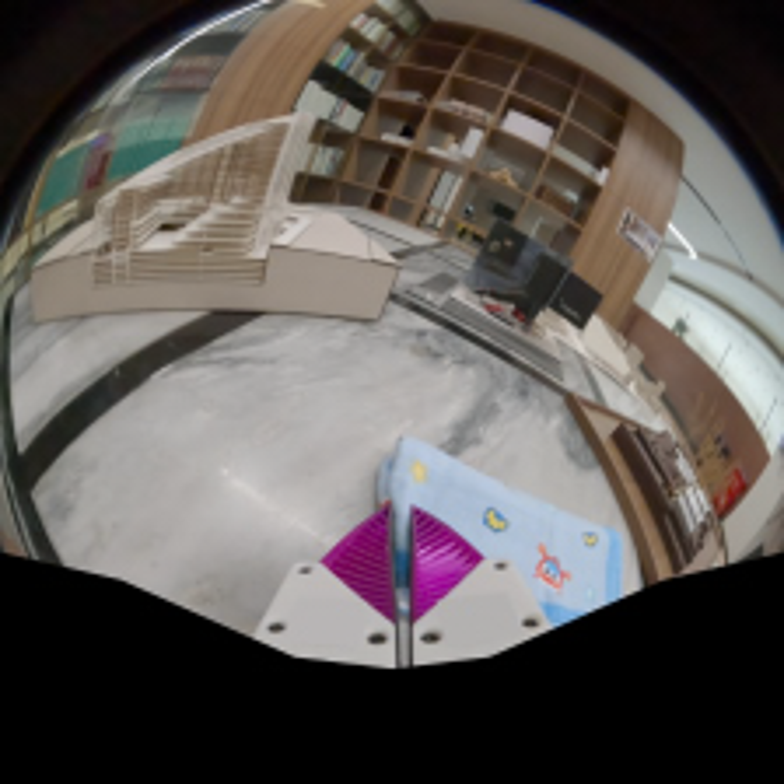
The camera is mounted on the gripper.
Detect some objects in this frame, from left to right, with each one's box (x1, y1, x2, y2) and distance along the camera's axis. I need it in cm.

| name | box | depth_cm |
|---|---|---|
| light blue towel | [378, 438, 623, 626] | 18.7 |
| book | [462, 130, 483, 158] | 183.2 |
| black computer monitor | [466, 220, 570, 322] | 67.9 |
| black computer monitor | [550, 273, 602, 329] | 52.6 |

